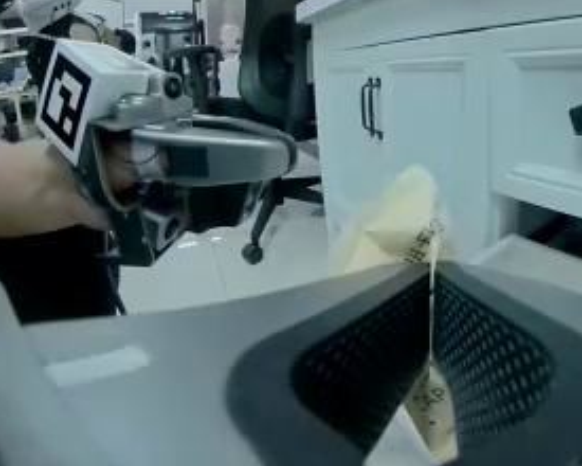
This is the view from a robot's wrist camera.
The point at (540, 153) sits 0.272 metres from the camera.
The point at (432, 325) sits 0.109 metres from the camera.
The point at (572, 147) sits 0.231 metres from the camera.
The point at (199, 176) sits 0.231 metres from the camera.
The point at (214, 26) sits 4.343 metres from the camera.
The point at (519, 257) sits 0.380 metres from the camera.
